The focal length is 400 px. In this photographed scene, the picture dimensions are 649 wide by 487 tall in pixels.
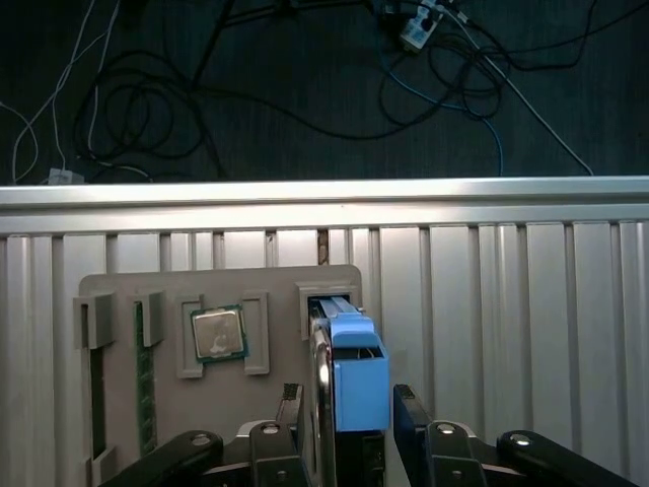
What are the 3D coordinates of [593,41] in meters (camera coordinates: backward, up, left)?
(-1.245, 0.651, -0.846)

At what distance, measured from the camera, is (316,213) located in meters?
0.31

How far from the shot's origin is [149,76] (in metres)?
1.16

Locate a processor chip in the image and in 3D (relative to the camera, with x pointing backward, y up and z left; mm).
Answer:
(218, 336), at (-283, -62, 75)

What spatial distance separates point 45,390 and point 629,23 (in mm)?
1713

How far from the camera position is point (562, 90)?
123.8cm

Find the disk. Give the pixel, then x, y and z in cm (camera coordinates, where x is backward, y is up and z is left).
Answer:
[350, 370], at (-14.9, -4.5, -1.0)

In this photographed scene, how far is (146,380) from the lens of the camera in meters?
0.28

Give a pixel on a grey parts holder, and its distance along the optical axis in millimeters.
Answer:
(275, 294), 297 millimeters

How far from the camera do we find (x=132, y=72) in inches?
45.51

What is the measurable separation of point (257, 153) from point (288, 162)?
95mm

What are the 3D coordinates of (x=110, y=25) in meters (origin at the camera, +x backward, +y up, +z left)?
(-1.158, 0.650, 0.627)

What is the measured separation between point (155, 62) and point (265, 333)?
1.15 meters

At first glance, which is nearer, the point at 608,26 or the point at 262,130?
the point at 262,130

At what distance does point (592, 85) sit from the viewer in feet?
4.07

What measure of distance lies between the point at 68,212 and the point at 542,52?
1407 mm

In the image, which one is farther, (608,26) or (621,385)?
(608,26)

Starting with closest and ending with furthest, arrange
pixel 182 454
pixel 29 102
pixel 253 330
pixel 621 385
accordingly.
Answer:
pixel 182 454
pixel 253 330
pixel 621 385
pixel 29 102

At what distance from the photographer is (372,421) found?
5.84 inches

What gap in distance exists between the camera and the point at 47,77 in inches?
45.22
